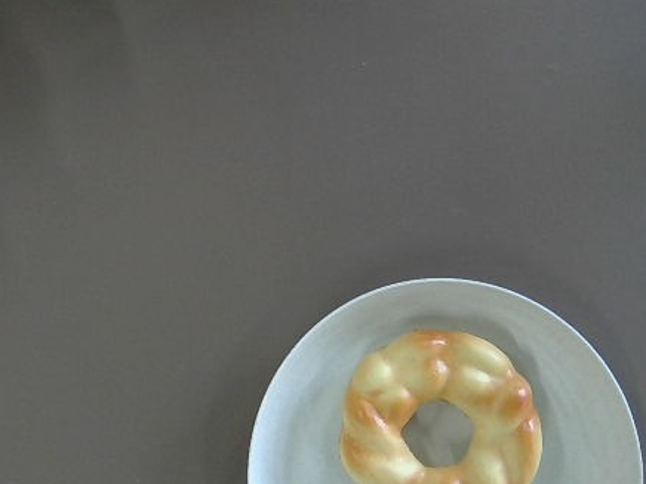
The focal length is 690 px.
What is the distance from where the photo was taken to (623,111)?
407 millimetres

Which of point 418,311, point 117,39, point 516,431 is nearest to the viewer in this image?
point 516,431

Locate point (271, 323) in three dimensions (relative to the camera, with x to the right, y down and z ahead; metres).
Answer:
(-0.028, 0.045, 0.379)

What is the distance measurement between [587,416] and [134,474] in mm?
243

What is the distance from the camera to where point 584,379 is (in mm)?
366

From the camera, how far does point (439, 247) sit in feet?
1.281

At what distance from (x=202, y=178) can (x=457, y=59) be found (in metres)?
0.162

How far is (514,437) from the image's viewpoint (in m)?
0.349

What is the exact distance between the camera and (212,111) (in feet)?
1.301

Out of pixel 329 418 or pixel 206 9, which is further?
pixel 206 9

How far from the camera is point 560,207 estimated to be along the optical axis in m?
0.397

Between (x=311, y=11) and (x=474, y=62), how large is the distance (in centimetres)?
9.9

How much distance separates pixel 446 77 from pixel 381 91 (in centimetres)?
3.8

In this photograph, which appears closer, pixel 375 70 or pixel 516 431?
pixel 516 431

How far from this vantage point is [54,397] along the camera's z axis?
14.40 inches

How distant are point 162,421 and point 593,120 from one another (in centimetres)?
29.5

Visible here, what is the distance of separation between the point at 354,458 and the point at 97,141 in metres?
0.226

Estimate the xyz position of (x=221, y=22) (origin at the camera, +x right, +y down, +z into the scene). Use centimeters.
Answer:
(-5.9, -12.7, 40.6)

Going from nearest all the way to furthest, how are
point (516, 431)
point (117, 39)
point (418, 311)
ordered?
point (516, 431) → point (418, 311) → point (117, 39)

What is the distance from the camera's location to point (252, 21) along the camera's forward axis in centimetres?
40.7

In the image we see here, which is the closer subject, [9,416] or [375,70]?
[9,416]

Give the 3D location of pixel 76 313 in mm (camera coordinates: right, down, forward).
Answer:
(-137, 39, 374)

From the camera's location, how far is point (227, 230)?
386 mm
